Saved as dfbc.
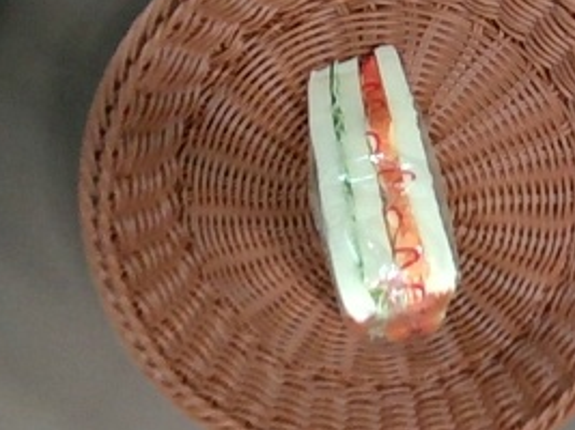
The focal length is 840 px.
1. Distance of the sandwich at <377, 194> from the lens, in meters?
0.362 m
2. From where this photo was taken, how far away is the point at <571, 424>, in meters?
0.474 m
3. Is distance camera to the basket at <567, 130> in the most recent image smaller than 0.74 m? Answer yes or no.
Yes
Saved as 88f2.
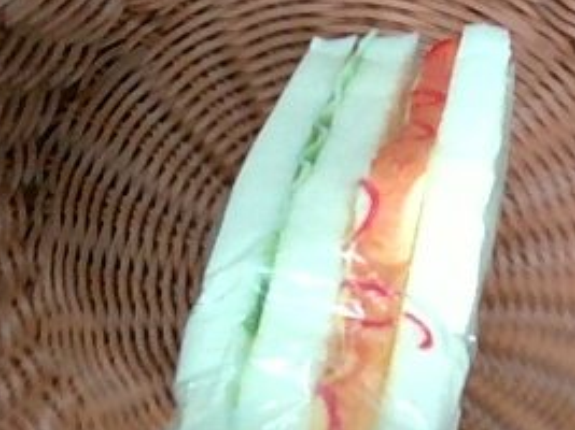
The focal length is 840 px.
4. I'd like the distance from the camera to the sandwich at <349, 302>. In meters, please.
0.127 m
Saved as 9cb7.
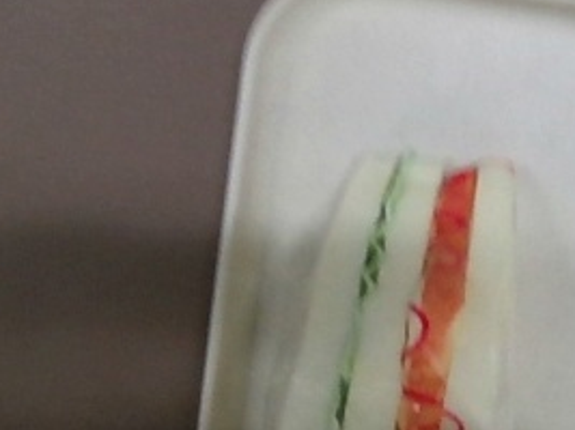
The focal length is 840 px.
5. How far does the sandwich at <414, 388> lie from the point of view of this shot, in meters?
0.208 m
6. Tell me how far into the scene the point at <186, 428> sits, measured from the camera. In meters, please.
0.282 m
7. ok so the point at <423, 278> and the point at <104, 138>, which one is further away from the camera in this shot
The point at <104, 138>
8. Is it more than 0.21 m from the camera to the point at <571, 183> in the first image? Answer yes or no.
Yes
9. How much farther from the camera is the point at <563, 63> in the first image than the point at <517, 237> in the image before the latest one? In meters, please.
0.128 m
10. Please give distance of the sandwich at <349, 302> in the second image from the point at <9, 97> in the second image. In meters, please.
0.183 m
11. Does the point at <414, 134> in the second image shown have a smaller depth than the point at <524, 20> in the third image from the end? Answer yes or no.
Yes
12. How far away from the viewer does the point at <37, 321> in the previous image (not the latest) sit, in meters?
0.308 m
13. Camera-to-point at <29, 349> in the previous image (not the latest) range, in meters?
0.305 m
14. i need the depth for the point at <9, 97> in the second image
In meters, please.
0.275 m
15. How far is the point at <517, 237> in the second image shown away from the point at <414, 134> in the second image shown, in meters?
0.147 m
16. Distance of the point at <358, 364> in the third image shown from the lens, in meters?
0.215 m
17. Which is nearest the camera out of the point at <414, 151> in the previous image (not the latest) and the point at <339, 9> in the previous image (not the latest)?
The point at <414, 151> in the previous image (not the latest)
